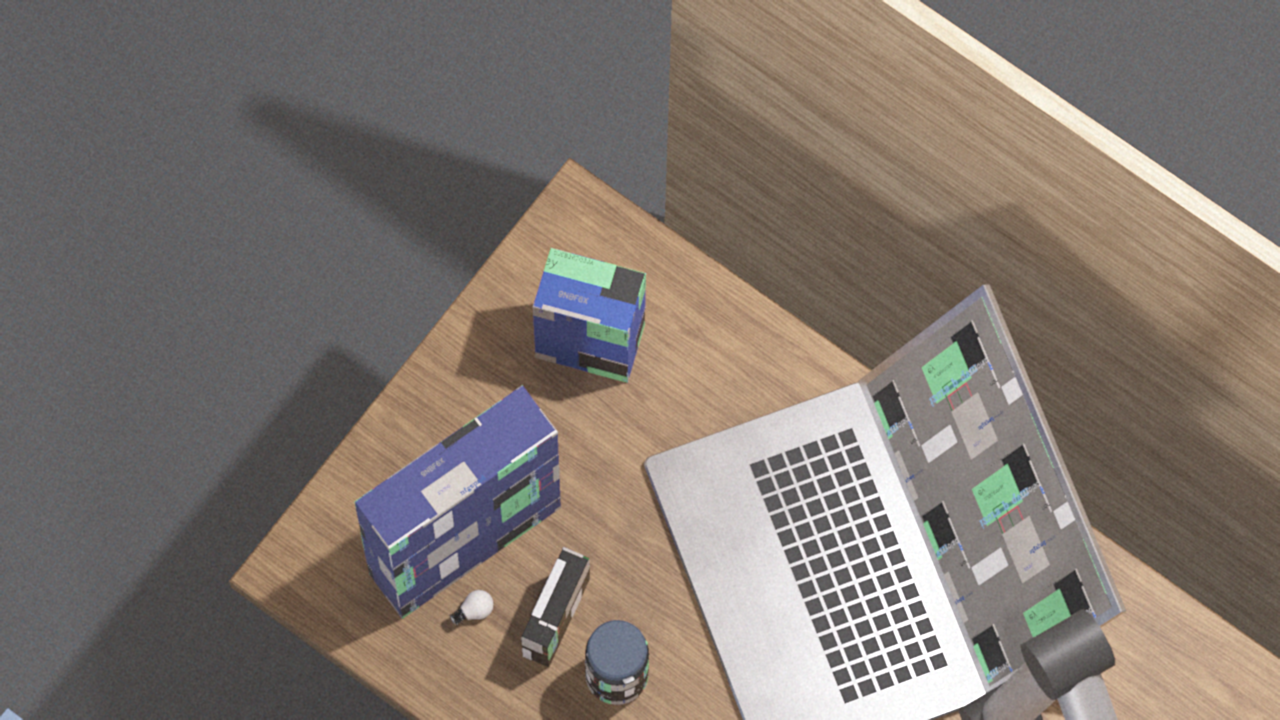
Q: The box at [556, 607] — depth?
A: 4.24 m.
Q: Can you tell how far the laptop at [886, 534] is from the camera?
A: 4.33 m.
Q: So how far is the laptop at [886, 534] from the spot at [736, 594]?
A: 0.16 m.
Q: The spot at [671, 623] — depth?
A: 4.32 m.
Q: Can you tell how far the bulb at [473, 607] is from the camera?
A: 4.29 m.
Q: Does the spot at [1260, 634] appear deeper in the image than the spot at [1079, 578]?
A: Yep.
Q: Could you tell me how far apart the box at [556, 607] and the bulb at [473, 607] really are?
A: 0.10 m.
